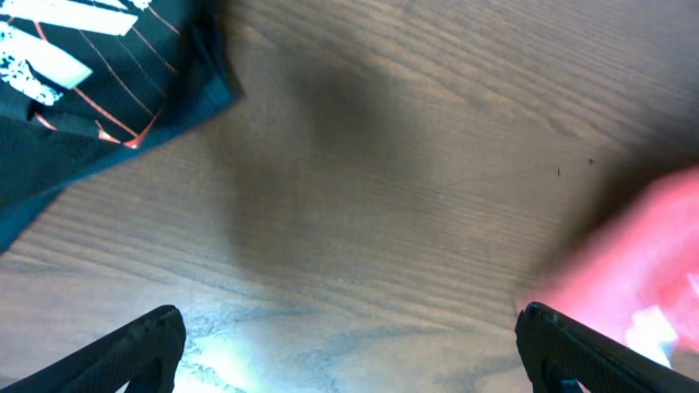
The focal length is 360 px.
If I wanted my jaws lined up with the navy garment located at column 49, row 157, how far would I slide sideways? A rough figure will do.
Left by 14 cm
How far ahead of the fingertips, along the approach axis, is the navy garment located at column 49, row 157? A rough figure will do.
8 cm
